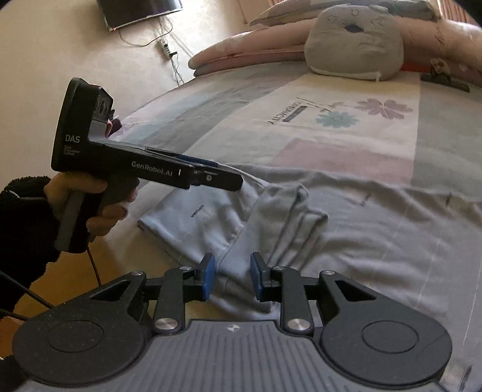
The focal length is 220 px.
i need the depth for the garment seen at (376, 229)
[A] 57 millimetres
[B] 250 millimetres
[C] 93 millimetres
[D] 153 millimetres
D
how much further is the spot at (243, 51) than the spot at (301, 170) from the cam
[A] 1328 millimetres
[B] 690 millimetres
B
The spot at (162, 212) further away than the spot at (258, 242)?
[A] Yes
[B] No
A
